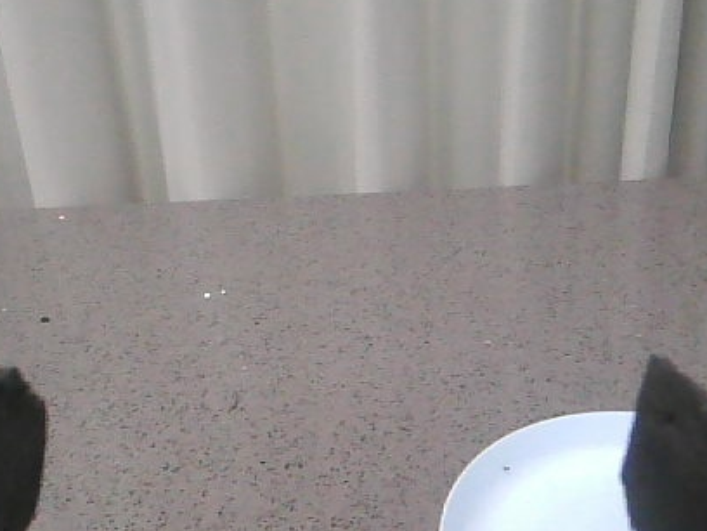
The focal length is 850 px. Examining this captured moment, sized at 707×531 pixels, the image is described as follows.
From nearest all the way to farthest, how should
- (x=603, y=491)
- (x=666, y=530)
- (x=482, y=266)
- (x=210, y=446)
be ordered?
(x=666, y=530)
(x=603, y=491)
(x=210, y=446)
(x=482, y=266)

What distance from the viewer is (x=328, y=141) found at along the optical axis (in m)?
0.777

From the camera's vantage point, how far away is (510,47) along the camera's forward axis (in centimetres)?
72.6

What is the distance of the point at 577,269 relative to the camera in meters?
0.627

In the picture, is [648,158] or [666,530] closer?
[666,530]

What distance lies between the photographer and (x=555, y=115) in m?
0.761

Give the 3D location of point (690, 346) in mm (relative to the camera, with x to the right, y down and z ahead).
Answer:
(206, 49, 529)

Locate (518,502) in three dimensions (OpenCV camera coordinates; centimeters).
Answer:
(7.9, 11.4, 41.5)

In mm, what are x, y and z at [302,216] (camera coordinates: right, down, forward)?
(-45, -44, 747)

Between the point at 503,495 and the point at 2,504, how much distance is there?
35.4 cm

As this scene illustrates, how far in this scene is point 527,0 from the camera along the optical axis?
70.1cm

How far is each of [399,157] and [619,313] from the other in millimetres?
283

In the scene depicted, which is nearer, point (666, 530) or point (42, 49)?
point (666, 530)

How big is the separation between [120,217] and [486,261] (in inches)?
13.30

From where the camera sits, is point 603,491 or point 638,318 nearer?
point 603,491

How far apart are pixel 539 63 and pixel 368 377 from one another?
14.00 inches

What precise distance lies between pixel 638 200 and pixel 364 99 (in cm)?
25.1

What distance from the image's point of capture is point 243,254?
2.250ft

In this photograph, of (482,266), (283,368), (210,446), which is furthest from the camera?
(482,266)

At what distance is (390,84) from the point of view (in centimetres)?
74.8

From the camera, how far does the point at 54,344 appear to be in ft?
1.892

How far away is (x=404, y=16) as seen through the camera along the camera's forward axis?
72.7 cm

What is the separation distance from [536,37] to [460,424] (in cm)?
38.4
